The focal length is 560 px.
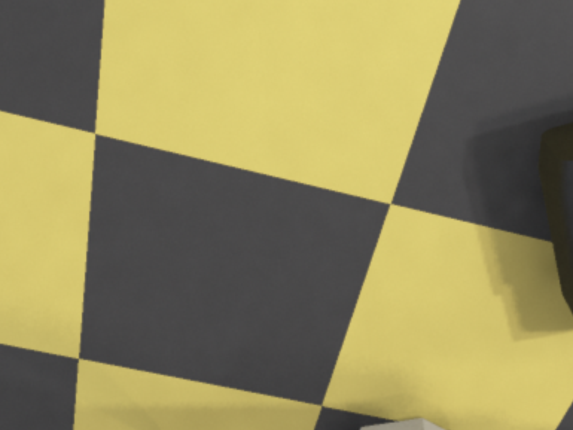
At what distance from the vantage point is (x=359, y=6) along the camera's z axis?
0.087 m

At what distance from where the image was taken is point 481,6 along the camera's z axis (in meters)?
0.085

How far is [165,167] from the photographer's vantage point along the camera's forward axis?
105mm

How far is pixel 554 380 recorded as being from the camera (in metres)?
0.122

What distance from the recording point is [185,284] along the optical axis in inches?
4.65

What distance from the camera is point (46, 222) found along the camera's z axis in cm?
11.4
